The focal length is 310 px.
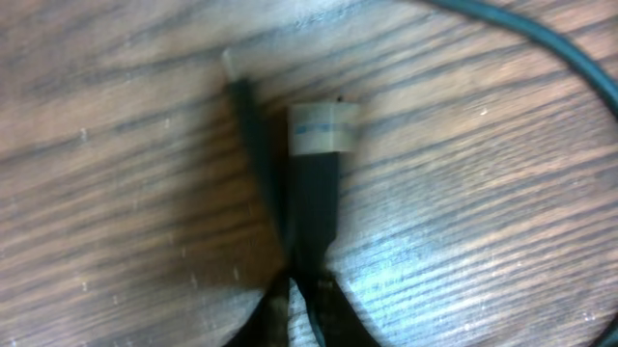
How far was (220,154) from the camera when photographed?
0.282 feet

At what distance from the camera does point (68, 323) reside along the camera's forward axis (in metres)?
0.10

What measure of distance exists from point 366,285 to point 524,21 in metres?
0.09

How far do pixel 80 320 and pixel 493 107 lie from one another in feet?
0.46

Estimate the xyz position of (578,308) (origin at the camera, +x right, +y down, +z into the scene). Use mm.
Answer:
(93, 47, 107)

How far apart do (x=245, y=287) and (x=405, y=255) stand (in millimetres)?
50

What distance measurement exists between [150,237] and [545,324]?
13.4 centimetres

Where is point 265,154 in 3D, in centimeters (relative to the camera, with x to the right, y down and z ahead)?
(-1.2, -0.5, 8.7)

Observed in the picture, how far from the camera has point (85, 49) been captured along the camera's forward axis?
0.08 m

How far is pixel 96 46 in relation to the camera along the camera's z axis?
7.7 cm

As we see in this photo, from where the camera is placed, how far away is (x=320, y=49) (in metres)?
0.08

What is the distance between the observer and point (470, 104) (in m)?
0.09

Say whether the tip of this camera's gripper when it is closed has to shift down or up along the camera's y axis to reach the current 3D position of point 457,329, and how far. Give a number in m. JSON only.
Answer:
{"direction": "down", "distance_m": 0.020}

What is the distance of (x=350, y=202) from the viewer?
0.301 ft

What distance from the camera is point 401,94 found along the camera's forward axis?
3.35 inches

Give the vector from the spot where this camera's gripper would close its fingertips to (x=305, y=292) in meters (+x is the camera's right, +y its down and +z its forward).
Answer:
(0.000, 0.003, 0.001)

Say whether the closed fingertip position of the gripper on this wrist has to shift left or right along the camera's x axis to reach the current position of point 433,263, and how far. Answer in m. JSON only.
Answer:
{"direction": "right", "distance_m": 0.040}

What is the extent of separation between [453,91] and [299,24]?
0.148 feet

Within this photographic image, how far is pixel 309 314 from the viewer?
9.9cm

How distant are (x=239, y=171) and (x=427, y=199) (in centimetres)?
5.5

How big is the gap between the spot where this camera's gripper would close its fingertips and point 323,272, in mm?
6

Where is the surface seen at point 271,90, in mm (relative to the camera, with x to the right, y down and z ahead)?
(-10, -22, 82)
